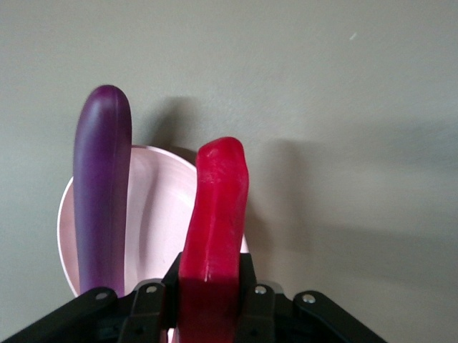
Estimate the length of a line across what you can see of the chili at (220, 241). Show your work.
Actual span ≈ 2.6 cm
Opposite edges: (186, 238), (241, 243)
Apparent span = √((241 - 186)² + (243 - 238)²) = 55 px
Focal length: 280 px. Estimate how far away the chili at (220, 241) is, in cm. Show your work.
Depth = focal length × actual span / apparent span = 280 × 2.6 / 55 = 13.2 cm
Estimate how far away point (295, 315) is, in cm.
10.7
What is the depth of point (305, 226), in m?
0.220
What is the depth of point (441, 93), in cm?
18.0
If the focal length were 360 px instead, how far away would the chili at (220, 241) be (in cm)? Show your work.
Depth = focal length × actual span / apparent span = 360 × 2.6 / 55 = 17.0 cm
